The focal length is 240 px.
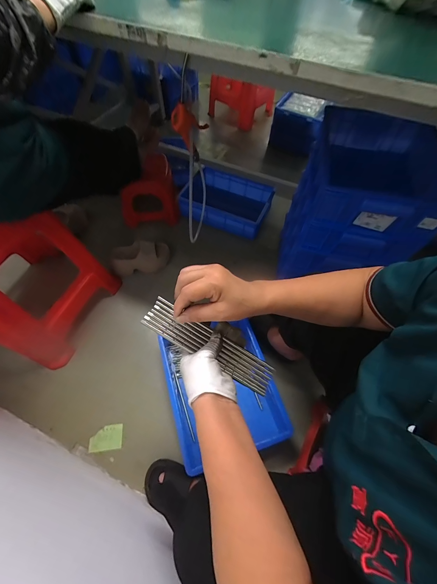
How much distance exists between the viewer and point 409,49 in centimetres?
44.2

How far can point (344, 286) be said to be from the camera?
0.366 metres

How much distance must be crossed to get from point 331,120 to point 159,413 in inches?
42.40

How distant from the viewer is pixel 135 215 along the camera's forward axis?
3.481 ft

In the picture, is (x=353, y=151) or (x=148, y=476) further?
(x=353, y=151)

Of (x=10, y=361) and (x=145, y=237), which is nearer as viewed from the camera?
(x=10, y=361)

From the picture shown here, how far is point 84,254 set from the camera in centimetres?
77.3

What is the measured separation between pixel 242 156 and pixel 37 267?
1.238 metres

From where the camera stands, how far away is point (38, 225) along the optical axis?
618 millimetres

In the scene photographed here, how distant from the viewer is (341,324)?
391 millimetres

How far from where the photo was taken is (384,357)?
26.5 centimetres

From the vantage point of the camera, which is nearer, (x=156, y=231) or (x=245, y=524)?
(x=245, y=524)

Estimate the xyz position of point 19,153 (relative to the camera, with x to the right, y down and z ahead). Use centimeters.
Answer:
(-37.9, -26.3, 45.4)

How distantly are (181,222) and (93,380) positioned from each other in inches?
29.17

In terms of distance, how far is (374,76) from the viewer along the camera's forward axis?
11.88 inches

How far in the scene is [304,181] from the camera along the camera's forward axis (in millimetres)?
819

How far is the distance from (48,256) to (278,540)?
1183 millimetres

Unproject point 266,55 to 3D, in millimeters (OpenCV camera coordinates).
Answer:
(68, -335, 338)

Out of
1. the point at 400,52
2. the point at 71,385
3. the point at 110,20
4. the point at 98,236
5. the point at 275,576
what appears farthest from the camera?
the point at 98,236

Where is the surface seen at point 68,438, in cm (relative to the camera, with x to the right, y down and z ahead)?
(-44.2, 42.9, 70.1)

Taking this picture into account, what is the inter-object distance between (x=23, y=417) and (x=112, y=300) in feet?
1.433

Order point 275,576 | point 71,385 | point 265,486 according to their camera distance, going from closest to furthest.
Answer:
point 275,576, point 265,486, point 71,385

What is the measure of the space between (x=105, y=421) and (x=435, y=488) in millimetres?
820
